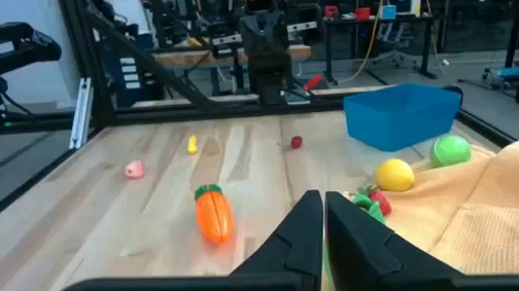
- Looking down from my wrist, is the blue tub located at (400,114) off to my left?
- no
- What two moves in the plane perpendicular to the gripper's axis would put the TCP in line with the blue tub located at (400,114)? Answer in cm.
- right 14.6 centimetres and down 7.7 centimetres
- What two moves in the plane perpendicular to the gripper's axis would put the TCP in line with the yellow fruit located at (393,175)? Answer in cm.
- right 10.8 centimetres and down 12.2 centimetres
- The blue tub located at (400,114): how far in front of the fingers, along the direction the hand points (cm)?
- approximately 40.7 centimetres
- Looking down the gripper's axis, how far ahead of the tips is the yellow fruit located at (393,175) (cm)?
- approximately 28.3 centimetres
